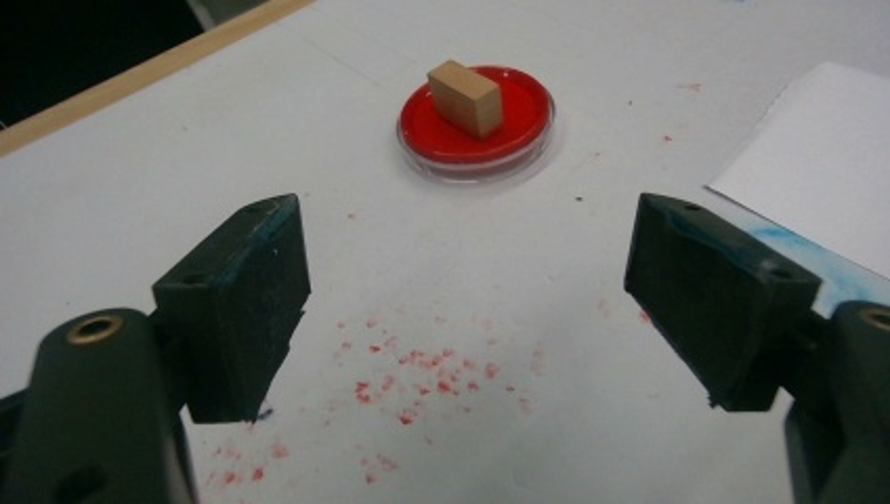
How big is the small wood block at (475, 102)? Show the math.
Actual size ≈ 4.2 cm
Edge pixels: (429, 72), (502, 121)
Size in pixels = √((502 − 429)² + (121 − 72)²) = 88 px
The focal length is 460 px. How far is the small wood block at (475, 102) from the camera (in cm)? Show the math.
Distance from the camera = focal length × actual size ÷ size in pixels = 460 × 4.2 ÷ 88 = 22.0 cm
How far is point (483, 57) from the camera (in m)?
0.285
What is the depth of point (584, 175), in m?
0.211
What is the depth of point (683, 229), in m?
0.091
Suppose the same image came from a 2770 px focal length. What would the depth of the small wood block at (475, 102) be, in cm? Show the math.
Distance from the camera = focal length × actual size ÷ size in pixels = 2770 × 4.2 ÷ 88 = 132.2 cm
